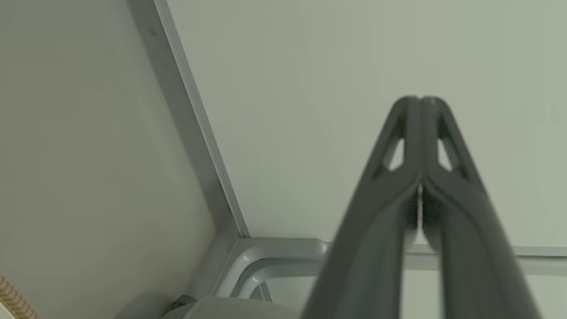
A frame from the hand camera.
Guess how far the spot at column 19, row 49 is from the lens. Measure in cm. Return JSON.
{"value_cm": 60.8}
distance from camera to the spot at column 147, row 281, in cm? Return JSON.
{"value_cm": 86.3}
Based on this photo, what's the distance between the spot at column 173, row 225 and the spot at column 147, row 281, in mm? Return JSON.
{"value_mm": 103}
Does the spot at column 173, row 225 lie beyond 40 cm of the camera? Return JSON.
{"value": true}
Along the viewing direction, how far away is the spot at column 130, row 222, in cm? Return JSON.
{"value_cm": 81.6}
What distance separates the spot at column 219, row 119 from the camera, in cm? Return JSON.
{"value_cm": 83.6}
